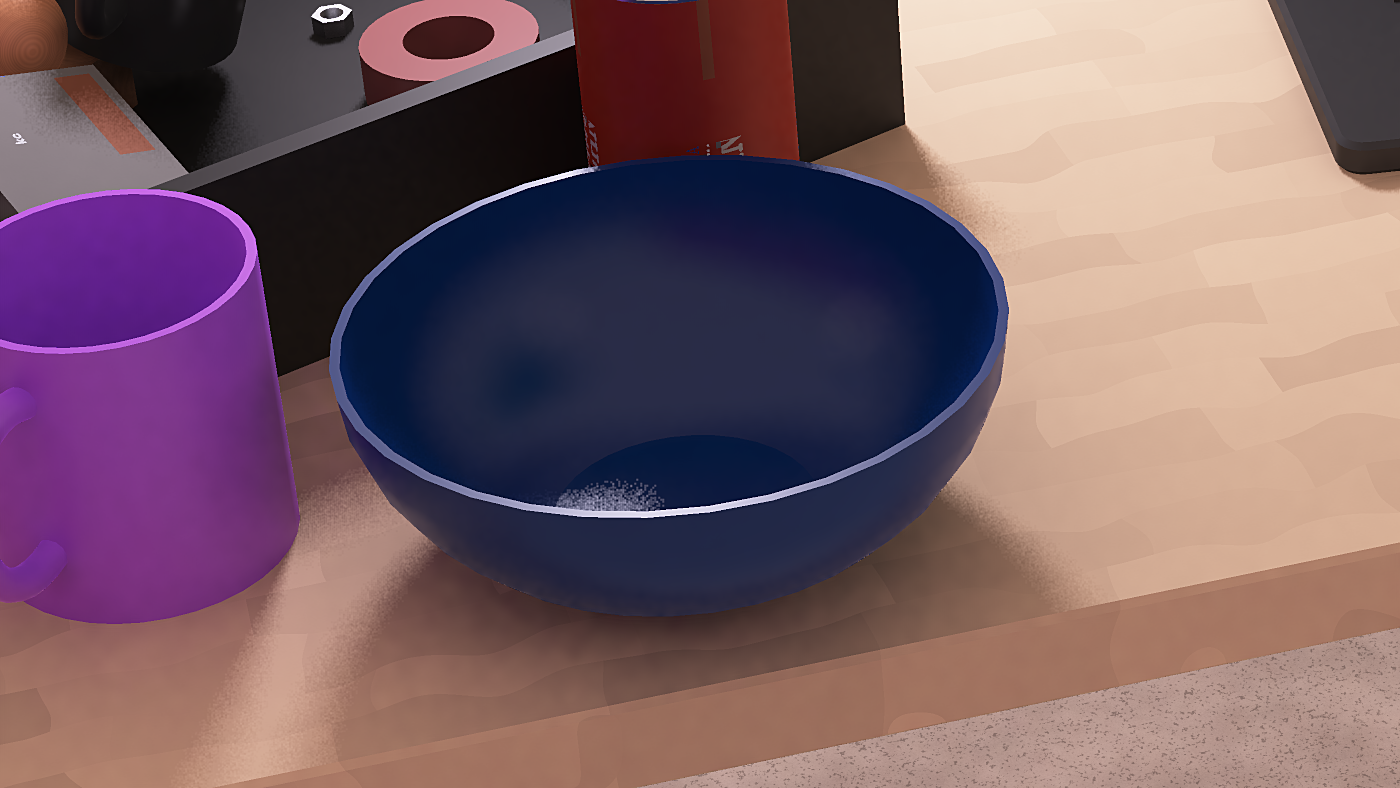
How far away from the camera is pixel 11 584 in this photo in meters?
1.16

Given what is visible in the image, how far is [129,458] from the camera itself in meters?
1.16

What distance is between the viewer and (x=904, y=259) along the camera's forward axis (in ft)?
4.05

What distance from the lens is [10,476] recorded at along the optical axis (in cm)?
117.9

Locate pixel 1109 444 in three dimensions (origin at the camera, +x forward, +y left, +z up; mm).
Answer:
(1231, -121, -15)

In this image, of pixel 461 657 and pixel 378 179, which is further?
pixel 378 179

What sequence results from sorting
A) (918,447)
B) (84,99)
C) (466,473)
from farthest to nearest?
1. (84,99)
2. (466,473)
3. (918,447)

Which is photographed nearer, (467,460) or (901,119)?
(467,460)

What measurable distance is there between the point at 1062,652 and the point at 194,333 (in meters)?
0.26

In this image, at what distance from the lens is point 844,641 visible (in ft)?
3.80

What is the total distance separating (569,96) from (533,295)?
8.9 centimetres

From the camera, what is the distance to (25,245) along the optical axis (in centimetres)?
121.5

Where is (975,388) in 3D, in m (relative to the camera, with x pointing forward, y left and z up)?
(1.137, -0.075, 0.002)

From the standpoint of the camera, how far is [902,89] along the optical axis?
1.40m

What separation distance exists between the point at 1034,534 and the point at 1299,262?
16.8 centimetres

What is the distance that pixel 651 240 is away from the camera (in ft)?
4.15

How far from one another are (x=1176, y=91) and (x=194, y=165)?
1.098ft

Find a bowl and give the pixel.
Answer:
(673, 378)
